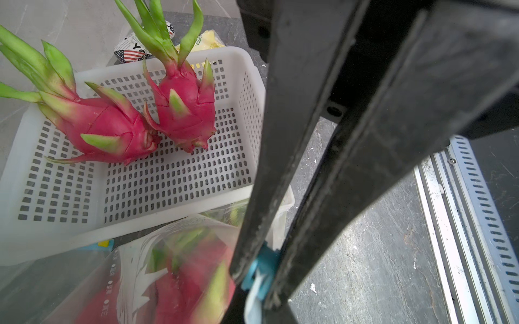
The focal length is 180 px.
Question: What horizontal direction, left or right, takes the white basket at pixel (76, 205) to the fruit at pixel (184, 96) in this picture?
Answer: right

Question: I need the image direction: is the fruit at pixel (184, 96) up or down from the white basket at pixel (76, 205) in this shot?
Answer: up

